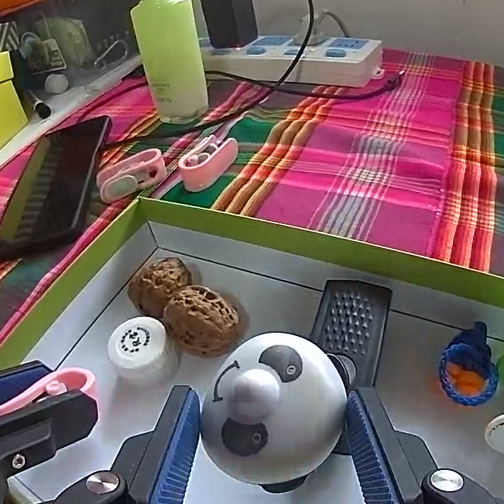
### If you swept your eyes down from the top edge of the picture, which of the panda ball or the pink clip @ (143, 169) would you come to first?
the pink clip

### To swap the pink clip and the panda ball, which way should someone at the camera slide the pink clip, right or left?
right

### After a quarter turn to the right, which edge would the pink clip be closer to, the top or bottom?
top

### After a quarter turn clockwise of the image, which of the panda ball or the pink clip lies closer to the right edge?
the pink clip

